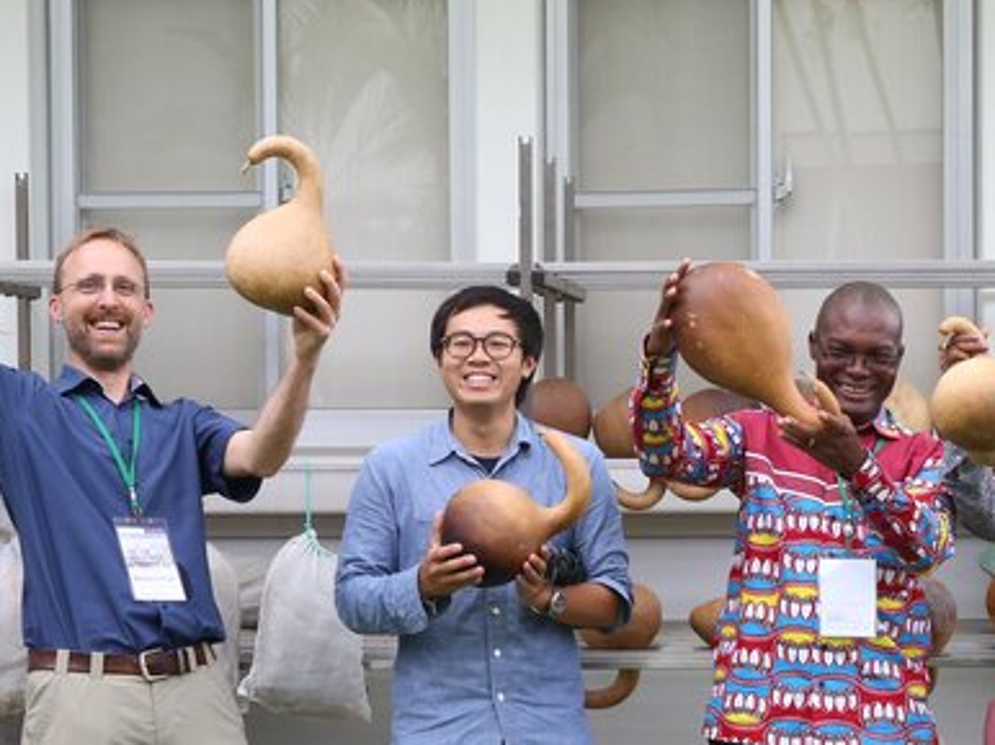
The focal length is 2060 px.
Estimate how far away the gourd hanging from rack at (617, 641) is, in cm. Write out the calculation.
Edges: (642, 583), (589, 710)
Actual size ~ 30.3 cm
Apparent size = sqrt((642 - 589)**2 + (710 - 583)**2) = 138 px
Depth = focal length * actual size / apparent size = 2060 * 30.3 / 138 = 452.3 cm
